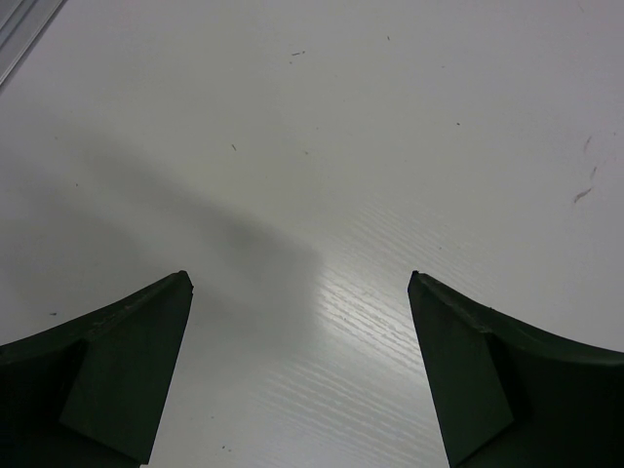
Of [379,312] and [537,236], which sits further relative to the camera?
[537,236]

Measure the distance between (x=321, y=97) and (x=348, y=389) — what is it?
182 millimetres

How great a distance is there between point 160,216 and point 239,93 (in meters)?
0.088

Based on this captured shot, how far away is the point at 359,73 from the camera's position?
24.7cm

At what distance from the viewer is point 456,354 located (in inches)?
3.99

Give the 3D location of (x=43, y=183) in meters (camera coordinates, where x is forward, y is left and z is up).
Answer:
(0.206, 0.149, 0.028)

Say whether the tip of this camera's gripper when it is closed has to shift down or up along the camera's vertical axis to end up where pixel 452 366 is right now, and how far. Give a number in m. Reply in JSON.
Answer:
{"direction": "down", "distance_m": 0.018}

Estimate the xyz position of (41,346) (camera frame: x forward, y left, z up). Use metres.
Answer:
(0.079, 0.057, -0.023)

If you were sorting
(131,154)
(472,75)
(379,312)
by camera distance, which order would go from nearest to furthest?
(131,154), (379,312), (472,75)

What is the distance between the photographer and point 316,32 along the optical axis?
243mm

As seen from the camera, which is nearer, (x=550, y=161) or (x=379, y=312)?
(x=379, y=312)

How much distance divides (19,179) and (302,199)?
15.5cm

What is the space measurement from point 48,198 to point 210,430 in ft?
0.514

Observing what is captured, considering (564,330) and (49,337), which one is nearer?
(49,337)

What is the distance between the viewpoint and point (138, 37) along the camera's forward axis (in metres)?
0.222

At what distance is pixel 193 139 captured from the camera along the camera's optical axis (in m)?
0.224

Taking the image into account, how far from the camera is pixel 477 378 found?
0.290ft

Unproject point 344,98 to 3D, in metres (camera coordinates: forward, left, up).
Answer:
(0.244, -0.019, 0.087)

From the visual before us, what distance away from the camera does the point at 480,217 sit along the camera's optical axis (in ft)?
0.844

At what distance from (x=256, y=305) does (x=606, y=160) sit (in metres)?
0.275

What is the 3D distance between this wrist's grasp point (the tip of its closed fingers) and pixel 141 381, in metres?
0.064

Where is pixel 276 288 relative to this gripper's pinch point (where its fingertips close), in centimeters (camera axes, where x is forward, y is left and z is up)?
(7.8, 1.7, -1.3)

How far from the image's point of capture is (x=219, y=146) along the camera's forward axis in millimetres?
226

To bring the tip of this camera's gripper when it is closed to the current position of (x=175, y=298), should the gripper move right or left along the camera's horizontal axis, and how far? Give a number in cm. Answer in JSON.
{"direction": "left", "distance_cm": 4.3}

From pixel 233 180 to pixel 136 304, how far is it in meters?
0.129

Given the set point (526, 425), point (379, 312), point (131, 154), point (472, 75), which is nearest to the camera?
point (526, 425)

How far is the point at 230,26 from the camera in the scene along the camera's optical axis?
232 mm
